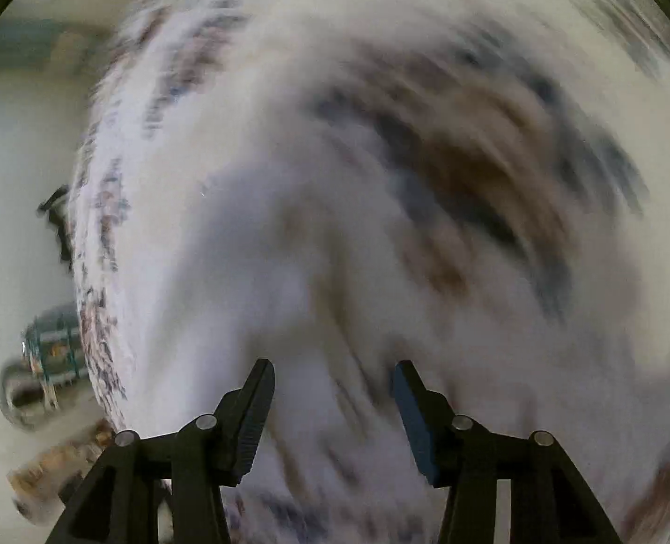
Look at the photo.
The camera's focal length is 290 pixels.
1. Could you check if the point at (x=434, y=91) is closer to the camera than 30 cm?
yes
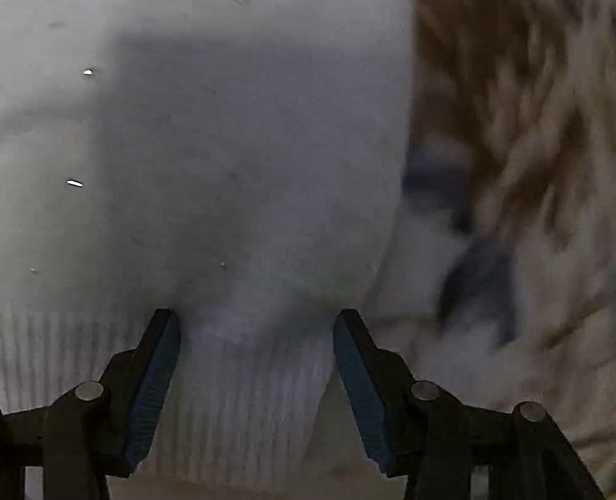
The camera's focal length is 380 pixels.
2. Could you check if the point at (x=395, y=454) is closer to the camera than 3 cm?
no
